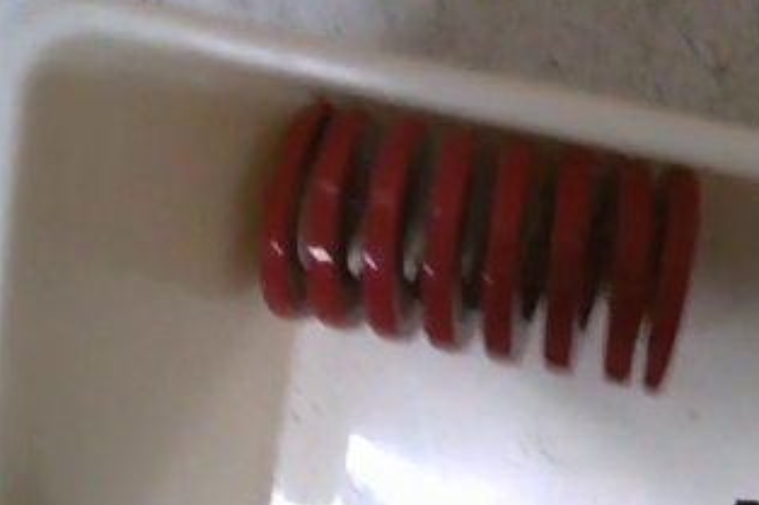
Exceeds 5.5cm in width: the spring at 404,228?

No

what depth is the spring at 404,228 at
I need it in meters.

0.115m

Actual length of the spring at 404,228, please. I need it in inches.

2.1in

